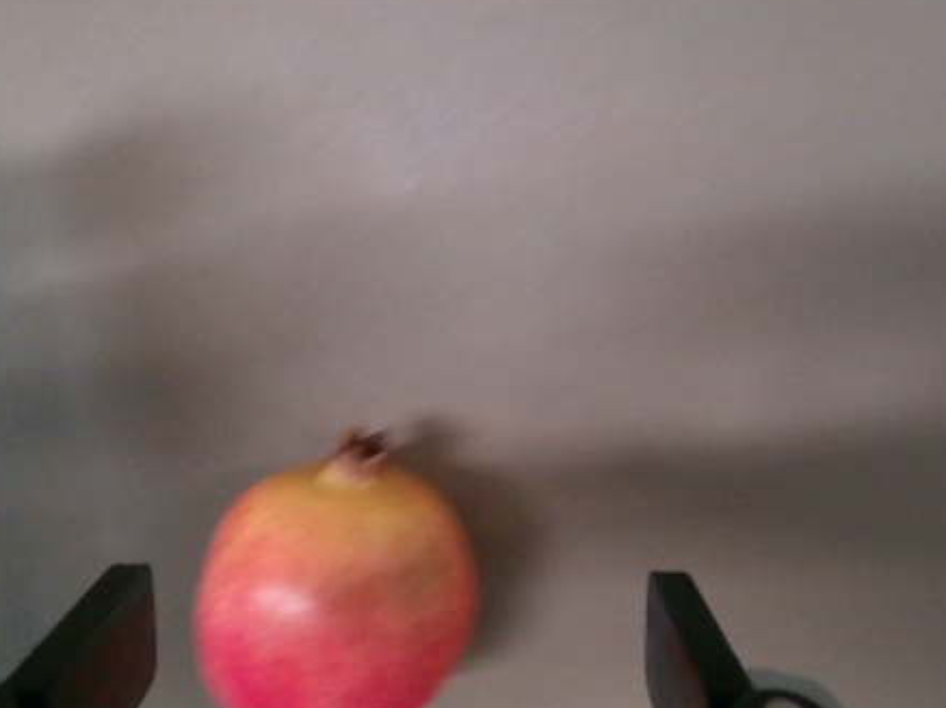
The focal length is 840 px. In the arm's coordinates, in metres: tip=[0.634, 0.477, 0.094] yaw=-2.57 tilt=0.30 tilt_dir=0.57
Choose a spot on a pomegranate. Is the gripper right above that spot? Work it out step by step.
Pomegranate: at (334, 622)
Going straight down, the gripper lands at: (519, 444)
Offset right in the picture ~ -0.031 m
Offset up in the picture ~ -0.026 m
Picture right, in the arm's axes = (cos(yaw), sin(yaw)) = (cos(-2.57), sin(-2.57)) = (-0.841, -0.541)
Picture up, in the arm's axes = (-sin(yaw), cos(yaw)) = (0.541, -0.841)
Move = offset right * picture right + offset up * picture up = -0.031 * (-0.841, -0.541) + (-0.026) * (0.541, -0.841) = (0.012, 0.039) m
New position = tip + move = (0.634, 0.477) + (0.012, 0.039) = (0.646, 0.516) m
Distance to move = sqrt(0.012**2 + 0.039**2) = 0.041 m
Lined up (within 0.02 m)? 0.041 >= 0.02, so no
